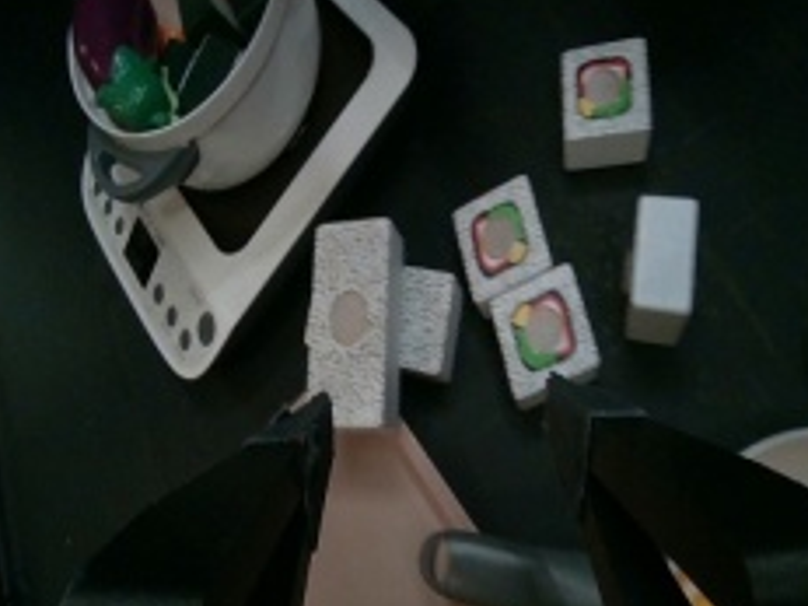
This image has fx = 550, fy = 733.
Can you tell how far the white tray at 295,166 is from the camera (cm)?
roughly 29.6 centimeters
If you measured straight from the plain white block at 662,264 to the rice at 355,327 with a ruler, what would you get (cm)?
roughly 13.2 centimeters
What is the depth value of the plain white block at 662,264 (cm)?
roughly 22.0 centimeters
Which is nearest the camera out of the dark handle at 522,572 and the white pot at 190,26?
the dark handle
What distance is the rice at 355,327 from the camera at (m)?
roughly 0.250 meters
